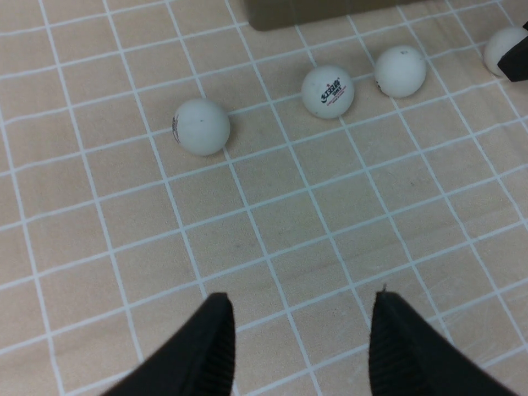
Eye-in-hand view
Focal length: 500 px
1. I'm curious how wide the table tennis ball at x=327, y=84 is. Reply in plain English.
The width of the table tennis ball at x=327, y=84 is 1.5 inches.
